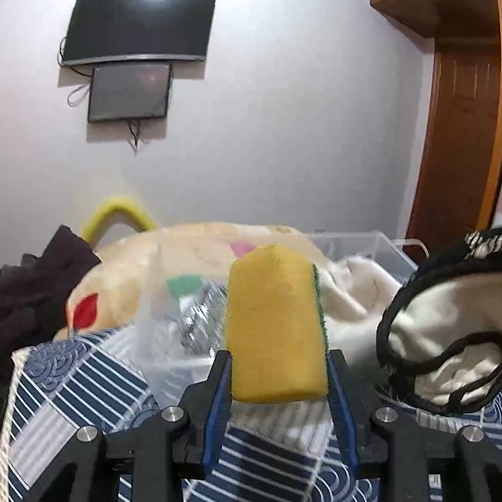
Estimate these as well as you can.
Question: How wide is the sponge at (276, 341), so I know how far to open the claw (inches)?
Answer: ~1.6 inches

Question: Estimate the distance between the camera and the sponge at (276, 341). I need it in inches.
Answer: ~4.2 inches

